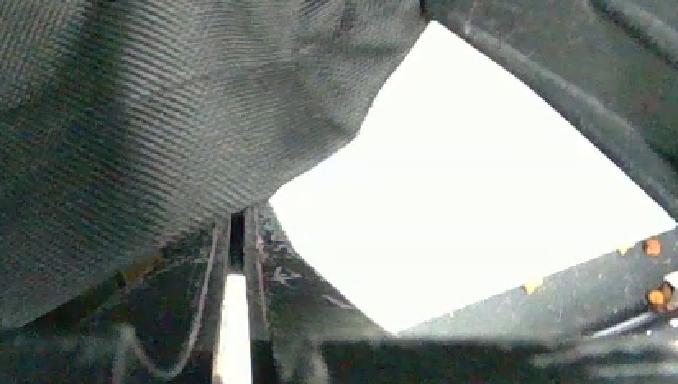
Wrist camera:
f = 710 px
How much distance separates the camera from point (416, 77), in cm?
Somewhere near 33.2 centimeters.

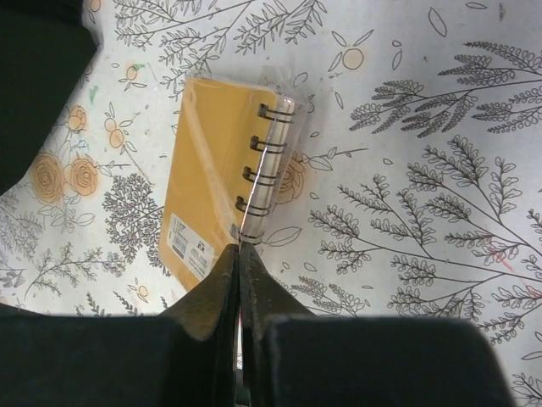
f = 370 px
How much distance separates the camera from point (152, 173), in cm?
Somewhere near 22.3 centimeters.

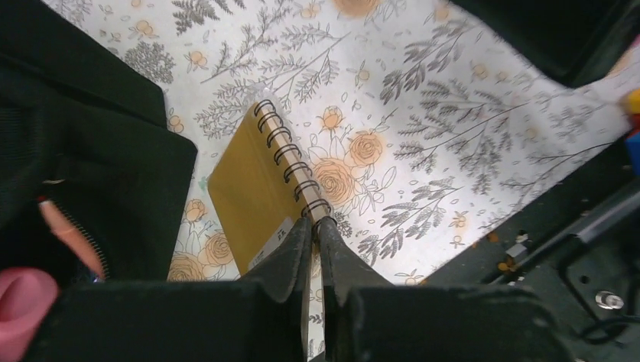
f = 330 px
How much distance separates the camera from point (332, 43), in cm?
Somewhere near 29.0 centimeters.

